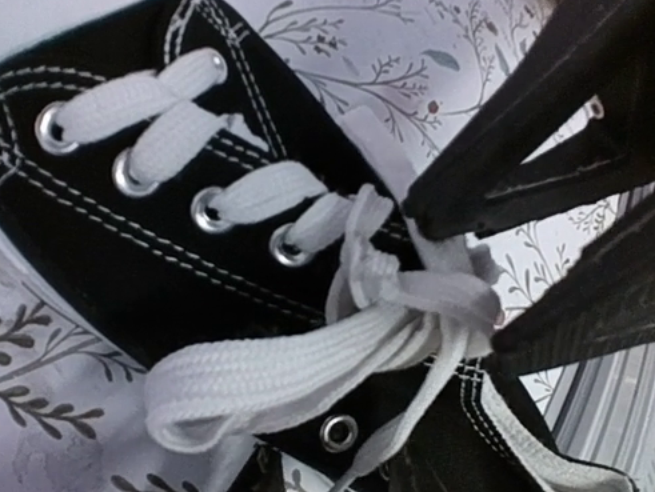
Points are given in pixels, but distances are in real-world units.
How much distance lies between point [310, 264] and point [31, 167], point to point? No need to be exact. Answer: Roughly 6 cm.
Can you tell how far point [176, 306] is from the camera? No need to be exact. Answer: Somewhere near 8 cm.
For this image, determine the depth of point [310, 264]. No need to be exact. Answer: The depth is 9 cm.
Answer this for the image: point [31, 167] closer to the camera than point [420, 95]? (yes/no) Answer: Yes
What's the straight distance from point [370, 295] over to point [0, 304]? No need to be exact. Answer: It comes to 9 cm.
